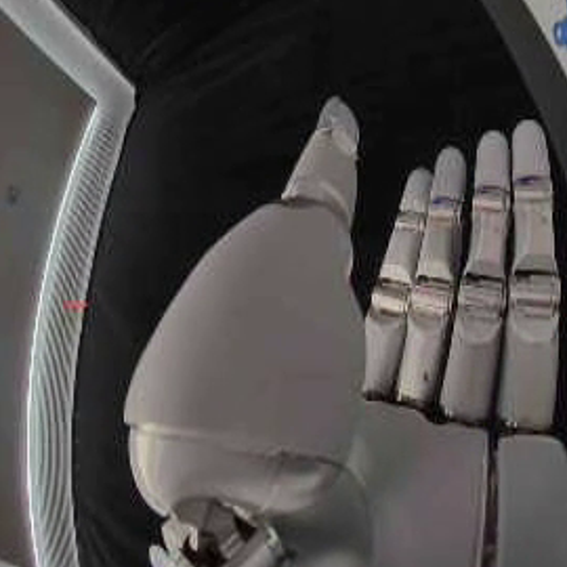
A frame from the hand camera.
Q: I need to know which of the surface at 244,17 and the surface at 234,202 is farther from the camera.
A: The surface at 244,17.
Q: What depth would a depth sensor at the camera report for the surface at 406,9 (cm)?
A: 69.0 cm.
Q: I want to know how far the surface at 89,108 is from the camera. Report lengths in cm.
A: 132.7 cm.
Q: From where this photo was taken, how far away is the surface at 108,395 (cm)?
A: 115.9 cm.
